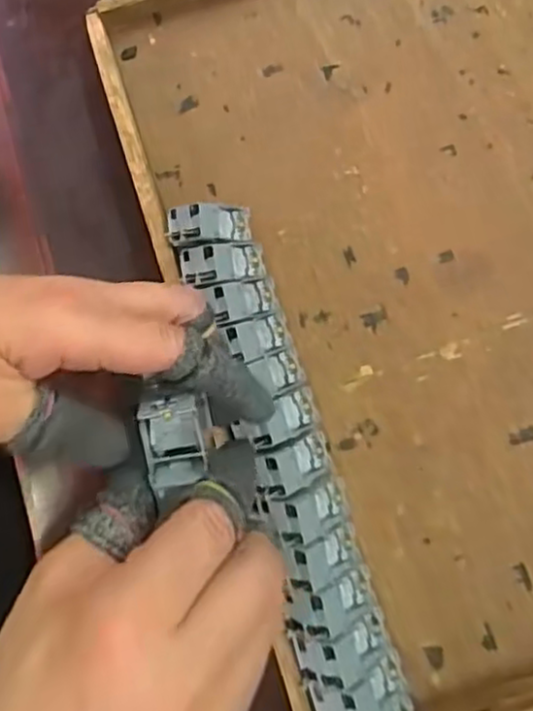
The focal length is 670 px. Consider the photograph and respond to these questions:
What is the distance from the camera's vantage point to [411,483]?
479 millimetres

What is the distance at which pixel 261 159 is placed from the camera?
45.9cm

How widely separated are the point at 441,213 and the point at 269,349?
0.151 m

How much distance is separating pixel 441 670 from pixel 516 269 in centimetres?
24.4

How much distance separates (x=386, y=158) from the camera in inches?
18.24

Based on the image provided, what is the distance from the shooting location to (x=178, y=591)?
0.248 m

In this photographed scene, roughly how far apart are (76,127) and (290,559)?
12.01 inches

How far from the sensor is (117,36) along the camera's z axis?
1.459 feet

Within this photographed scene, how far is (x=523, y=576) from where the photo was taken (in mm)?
485

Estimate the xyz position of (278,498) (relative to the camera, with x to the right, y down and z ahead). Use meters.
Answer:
(0.003, 0.070, 0.422)

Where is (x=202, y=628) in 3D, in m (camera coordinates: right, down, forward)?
(-0.023, 0.081, 0.252)

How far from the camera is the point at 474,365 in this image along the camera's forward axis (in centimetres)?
47.7

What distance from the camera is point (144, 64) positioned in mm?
448

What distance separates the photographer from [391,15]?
45.7cm

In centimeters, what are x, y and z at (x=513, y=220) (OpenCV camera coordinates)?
(16.4, -9.7, 47.0)
